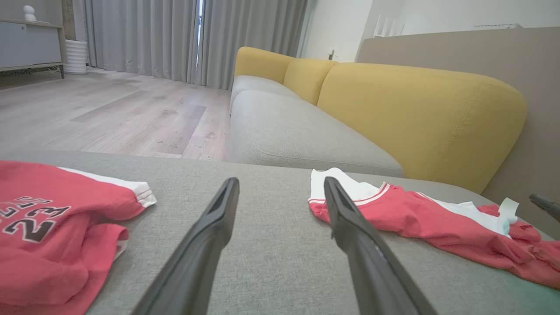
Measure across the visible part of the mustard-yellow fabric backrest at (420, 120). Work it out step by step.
Actual size ≈ 110.5 cm
Opposite edges: (318, 99), (515, 141)
Size in pixels = √((515 − 318)² + (141 − 99)²) = 201 px
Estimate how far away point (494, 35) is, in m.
0.800
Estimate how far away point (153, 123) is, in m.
1.500
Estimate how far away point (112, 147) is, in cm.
109.6
